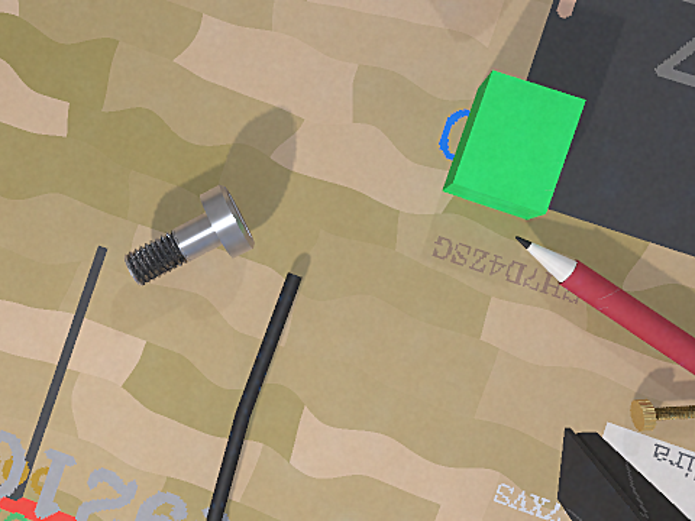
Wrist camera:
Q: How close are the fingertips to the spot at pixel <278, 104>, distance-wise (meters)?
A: About 0.144 metres
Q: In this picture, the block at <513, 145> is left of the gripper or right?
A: Right
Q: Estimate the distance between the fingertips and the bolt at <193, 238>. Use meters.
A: About 0.109 metres
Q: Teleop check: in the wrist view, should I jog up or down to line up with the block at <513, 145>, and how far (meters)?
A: 0.041 metres up
